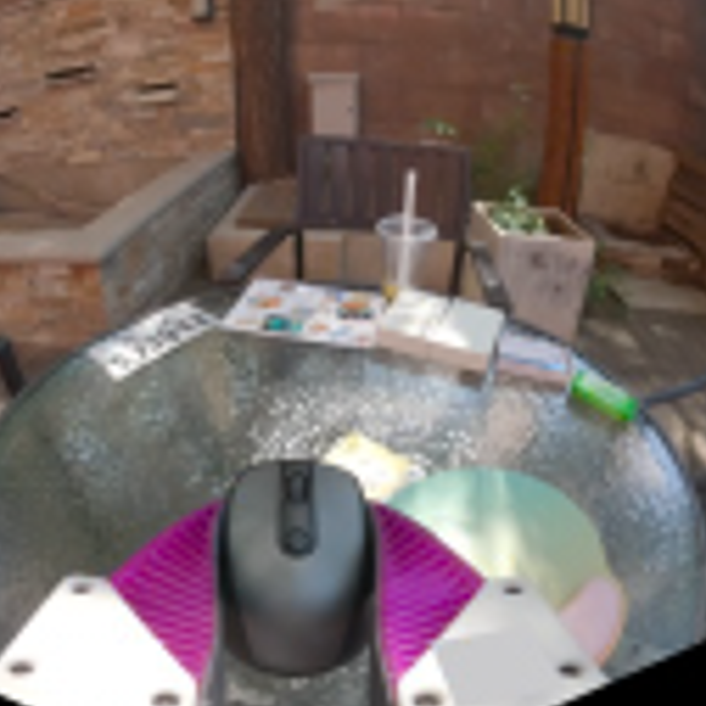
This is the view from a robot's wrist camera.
The surface at (596, 417) is less than 30 in from camera, true? yes
Is the surface at (75, 114) further back in the scene than the surface at (81, 389)? yes
Quick one: depth of the surface at (635, 495)? I need it in inches. Round it. Just the number. 17
Give me the range from the camera to the surface at (322, 8). I need it in inches. Round it. Just the number. 108
Is the surface at (395, 254) in excess of 20 in from the lens? yes
Depth reading at the surface at (428, 92)? I need it in inches. Round it. Just the number. 120
Give the 3D distance separating the surface at (428, 92) and the surface at (322, 8). I need it in inches. Round it. Just the number. 37
